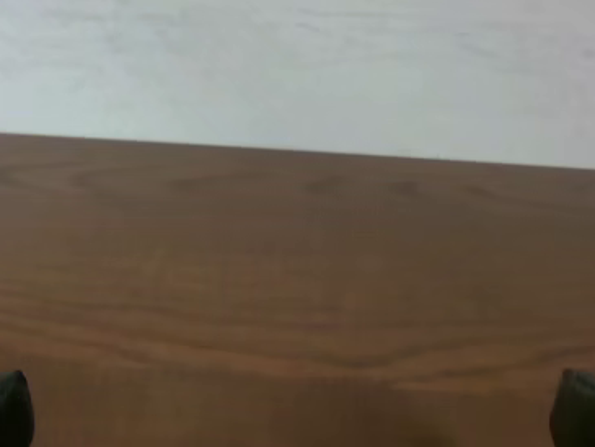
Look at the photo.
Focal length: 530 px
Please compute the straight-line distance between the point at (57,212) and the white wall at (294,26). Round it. about 12 in
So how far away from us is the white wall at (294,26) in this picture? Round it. about 21 in
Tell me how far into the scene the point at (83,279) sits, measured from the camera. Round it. about 15 in
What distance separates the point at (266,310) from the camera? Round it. about 15 in
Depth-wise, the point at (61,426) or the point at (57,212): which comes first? the point at (61,426)
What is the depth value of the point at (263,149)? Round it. about 24 in
